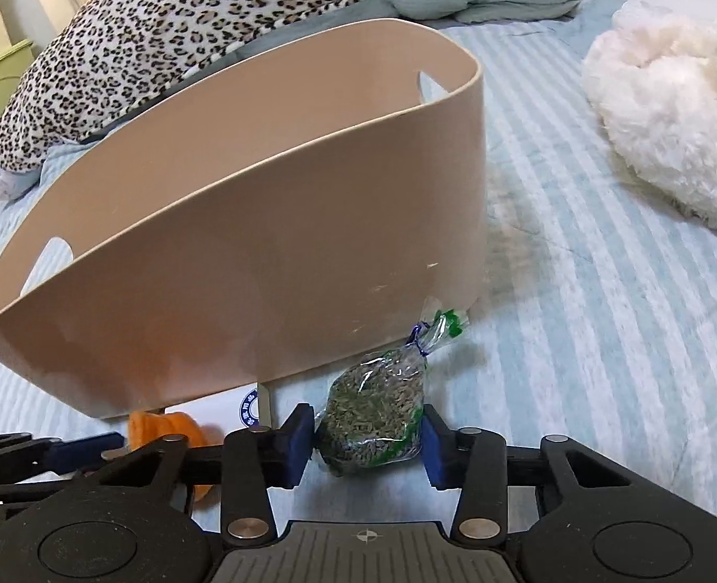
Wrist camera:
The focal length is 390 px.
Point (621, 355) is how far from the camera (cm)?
It's 15.3 cm away.
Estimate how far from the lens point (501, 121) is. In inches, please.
Close to 11.7 in.
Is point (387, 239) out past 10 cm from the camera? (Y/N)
Y
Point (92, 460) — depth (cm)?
It's about 16.5 cm away.
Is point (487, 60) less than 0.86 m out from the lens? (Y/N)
Y
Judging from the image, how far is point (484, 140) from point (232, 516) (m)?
Close to 0.133 m.
